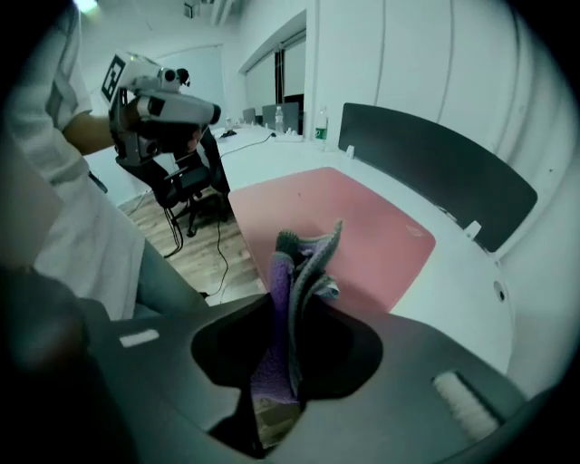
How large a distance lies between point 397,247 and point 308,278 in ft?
0.87

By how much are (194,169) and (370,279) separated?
1800 mm

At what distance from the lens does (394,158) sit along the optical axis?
42.5cm

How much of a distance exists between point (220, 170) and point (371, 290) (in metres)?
1.21

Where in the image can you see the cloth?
(299, 272)

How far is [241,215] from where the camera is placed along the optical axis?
311 mm

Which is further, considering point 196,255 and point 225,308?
point 196,255

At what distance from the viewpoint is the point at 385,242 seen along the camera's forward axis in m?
0.25

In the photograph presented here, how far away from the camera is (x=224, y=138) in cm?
110.4

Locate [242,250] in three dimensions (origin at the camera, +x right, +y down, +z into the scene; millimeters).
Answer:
(-419, 196, 1153)

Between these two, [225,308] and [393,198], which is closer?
[225,308]

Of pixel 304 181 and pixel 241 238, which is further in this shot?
pixel 241 238

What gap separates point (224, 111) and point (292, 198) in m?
2.92

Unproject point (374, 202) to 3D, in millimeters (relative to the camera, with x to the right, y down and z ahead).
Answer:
(241, -74, 351)

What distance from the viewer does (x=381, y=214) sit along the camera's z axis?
12.44 inches

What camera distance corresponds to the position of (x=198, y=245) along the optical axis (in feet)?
3.84

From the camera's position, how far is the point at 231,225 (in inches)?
53.30

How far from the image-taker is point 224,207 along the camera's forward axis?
58.93 inches
